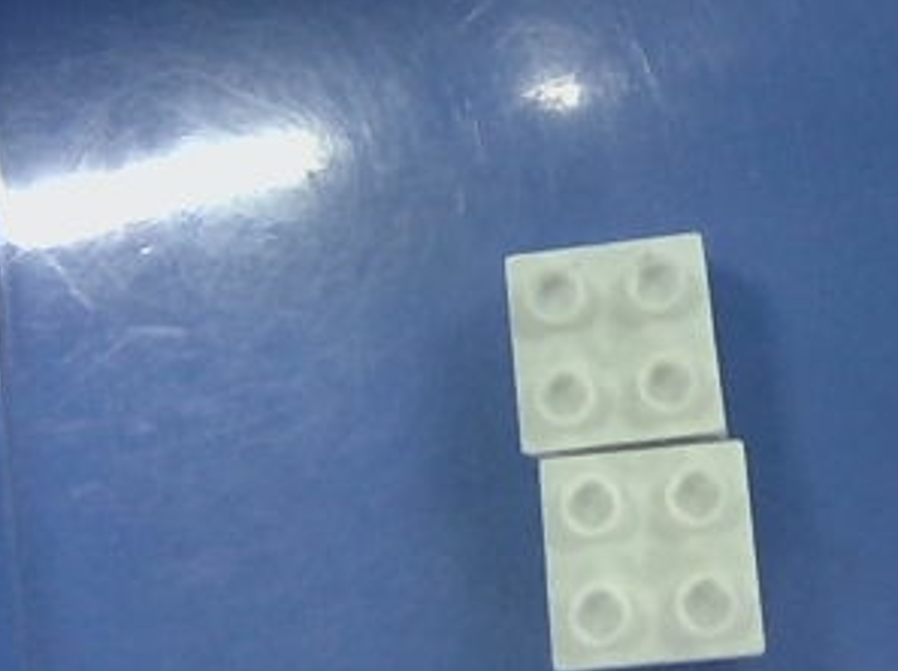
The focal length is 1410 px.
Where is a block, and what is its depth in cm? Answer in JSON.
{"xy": [645, 527], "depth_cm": 21.4}
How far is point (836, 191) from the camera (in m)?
0.245
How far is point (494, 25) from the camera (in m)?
0.257
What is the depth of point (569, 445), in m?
0.218
